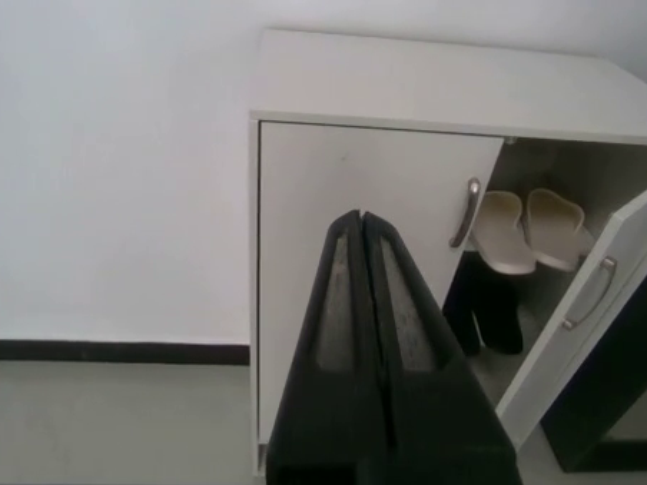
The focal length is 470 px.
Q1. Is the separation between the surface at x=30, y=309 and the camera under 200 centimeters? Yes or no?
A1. Yes

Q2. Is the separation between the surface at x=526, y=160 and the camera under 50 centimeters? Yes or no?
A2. No

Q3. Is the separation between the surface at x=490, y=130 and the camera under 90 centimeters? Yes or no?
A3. Yes

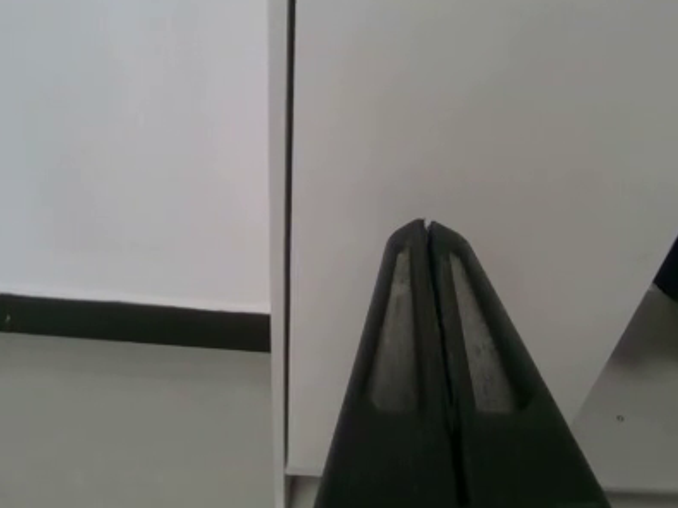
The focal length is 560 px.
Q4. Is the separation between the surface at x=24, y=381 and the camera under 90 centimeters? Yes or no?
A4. Yes

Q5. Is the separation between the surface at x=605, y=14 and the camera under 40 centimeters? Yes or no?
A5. Yes

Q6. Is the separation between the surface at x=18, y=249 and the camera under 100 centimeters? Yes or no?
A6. Yes

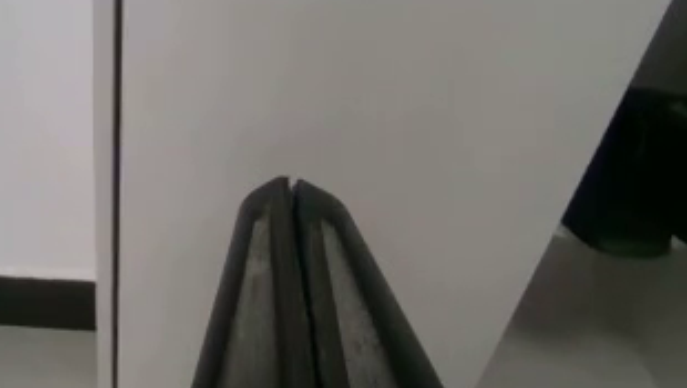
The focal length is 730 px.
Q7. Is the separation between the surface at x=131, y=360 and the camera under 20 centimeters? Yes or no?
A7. No

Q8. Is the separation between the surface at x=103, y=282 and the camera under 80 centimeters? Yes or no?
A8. Yes

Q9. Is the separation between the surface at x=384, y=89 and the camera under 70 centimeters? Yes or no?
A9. Yes

